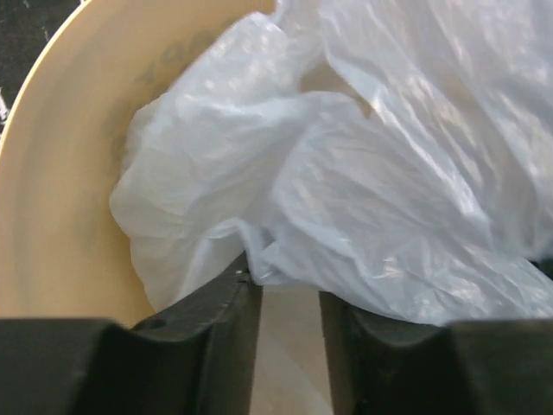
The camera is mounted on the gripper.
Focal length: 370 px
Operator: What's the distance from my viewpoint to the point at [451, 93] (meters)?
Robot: 0.094 meters
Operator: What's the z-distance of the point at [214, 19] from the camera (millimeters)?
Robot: 179 millimeters
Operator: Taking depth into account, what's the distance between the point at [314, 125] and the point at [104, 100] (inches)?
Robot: 4.2 inches
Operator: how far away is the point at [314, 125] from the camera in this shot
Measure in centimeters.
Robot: 10.7 centimeters
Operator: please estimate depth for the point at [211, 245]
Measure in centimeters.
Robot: 13.1 centimeters
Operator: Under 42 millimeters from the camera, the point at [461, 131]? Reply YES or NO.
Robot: NO
